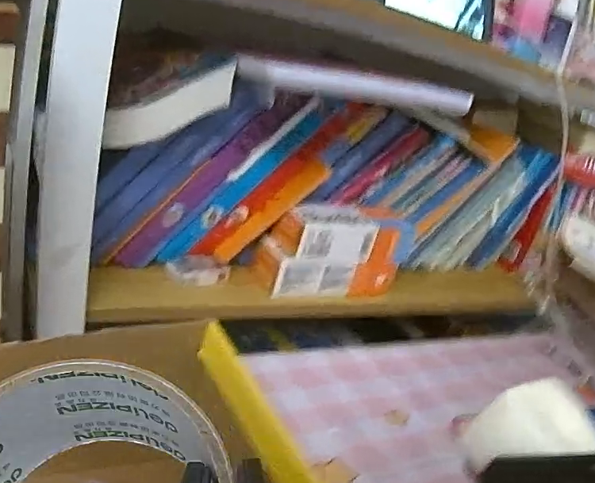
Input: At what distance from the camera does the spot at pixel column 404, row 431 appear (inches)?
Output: 19.6 in
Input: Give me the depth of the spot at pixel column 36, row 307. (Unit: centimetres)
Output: 42.8 cm
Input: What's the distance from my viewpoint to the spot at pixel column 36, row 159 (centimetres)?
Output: 38.9 cm
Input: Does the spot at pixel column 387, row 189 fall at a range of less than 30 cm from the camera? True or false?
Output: false
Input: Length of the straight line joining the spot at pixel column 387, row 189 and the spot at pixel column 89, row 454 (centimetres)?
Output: 42.4 cm
